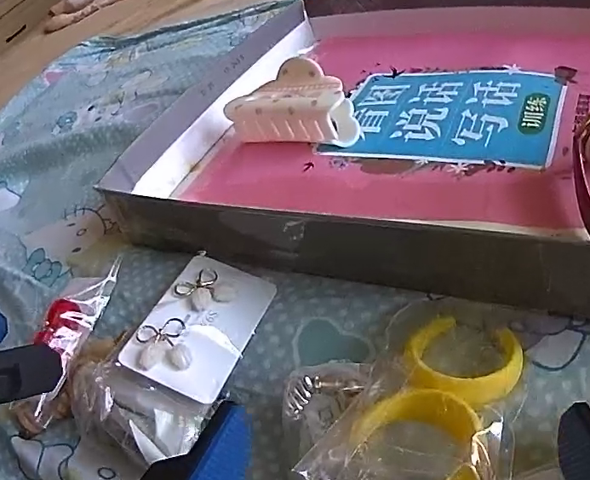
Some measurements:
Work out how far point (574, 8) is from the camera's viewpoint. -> about 27.0 cm
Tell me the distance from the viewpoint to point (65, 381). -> about 20.7 cm
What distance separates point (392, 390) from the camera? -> about 13.9 cm
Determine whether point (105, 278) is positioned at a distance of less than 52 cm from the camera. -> yes
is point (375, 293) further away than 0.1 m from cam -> yes
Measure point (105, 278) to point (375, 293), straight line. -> about 13.3 cm
